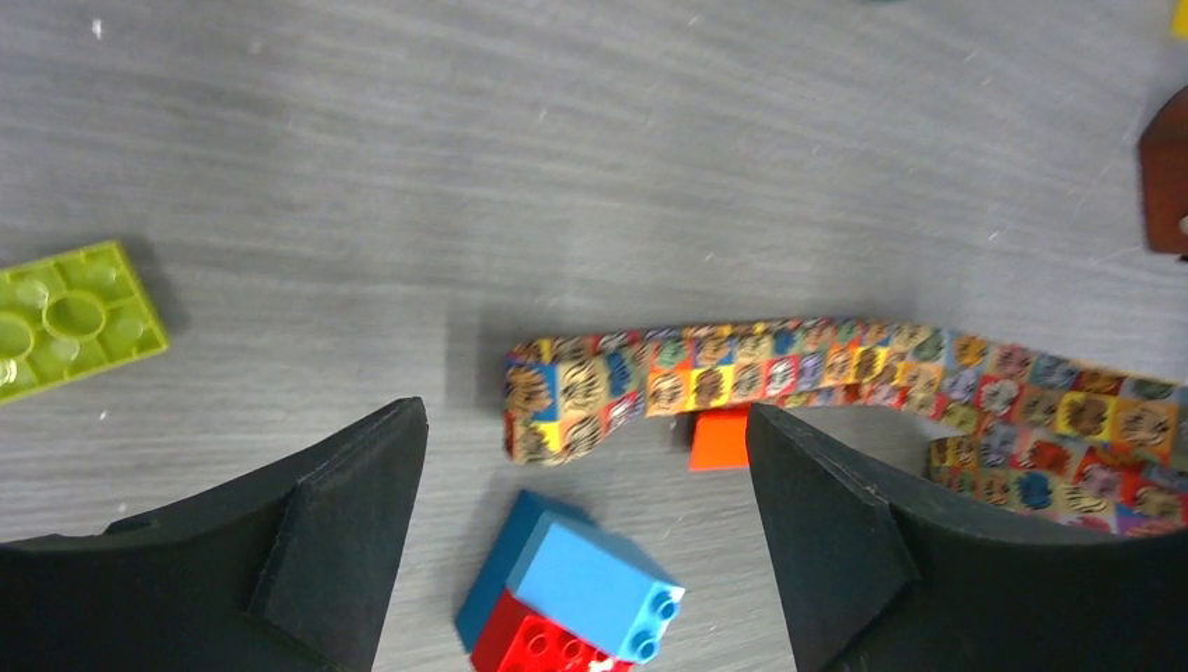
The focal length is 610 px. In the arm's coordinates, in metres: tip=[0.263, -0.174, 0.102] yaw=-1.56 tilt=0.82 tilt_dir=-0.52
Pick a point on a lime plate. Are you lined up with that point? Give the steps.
Lime plate: at (69, 321)
Spot straight below the gripper: (468, 346)
Offset right in the picture ~ -0.112 m
Offset up in the picture ~ 0.020 m
Picture right, in the arm's axes = (cos(yaw), sin(yaw)) = (cos(-1.56), sin(-1.56)) = (0.011, -1.000)
Picture up, in the arm's axes = (-sin(yaw), cos(yaw)) = (1.000, 0.011)
Move = offset right * picture right + offset up * picture up = -0.112 * (0.011, -1.000) + 0.020 * (1.000, 0.011) = (0.019, 0.112) m
Target = tip + move = (0.263, -0.174) + (0.019, 0.112) = (0.282, -0.062) m
Distance to move = sqrt(0.019**2 + 0.112**2) = 0.114 m
Lined up (within 0.02 m)? 0.114 >= 0.02, so no
